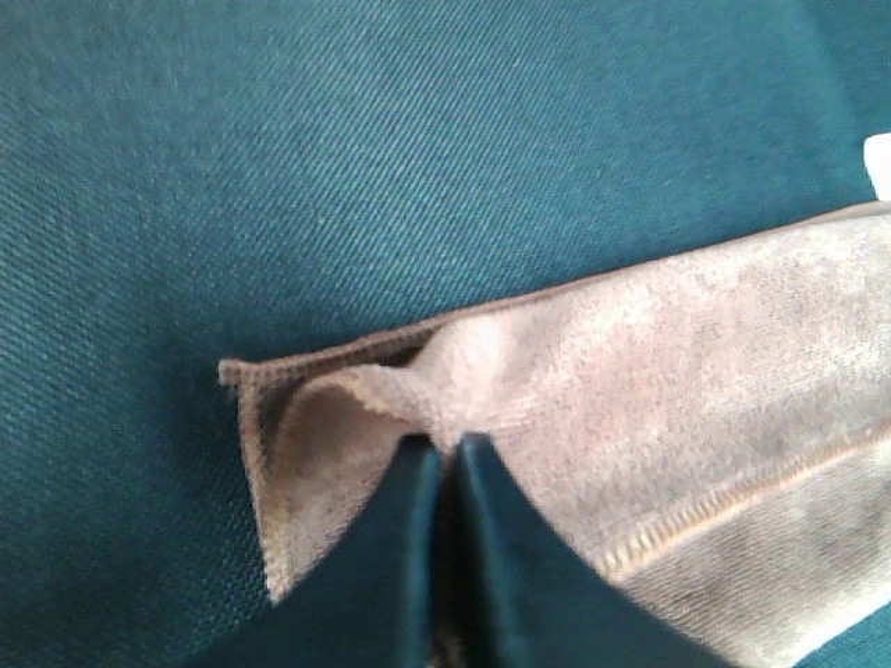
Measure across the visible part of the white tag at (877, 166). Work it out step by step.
Actual size ≈ 2.7 cm
Endpoints: (877, 135), (877, 198)
Apparent size = 198 - 135 = 63 px
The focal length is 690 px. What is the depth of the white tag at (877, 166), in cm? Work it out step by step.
Depth = focal length * actual size / apparent size = 690 * 2.7 / 63 = 29.6 cm
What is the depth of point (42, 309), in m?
0.162
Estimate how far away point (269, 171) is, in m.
0.189
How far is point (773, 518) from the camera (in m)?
0.204
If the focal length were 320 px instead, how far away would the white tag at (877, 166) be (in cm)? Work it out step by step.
Depth = focal length * actual size / apparent size = 320 * 2.7 / 63 = 13.7 cm
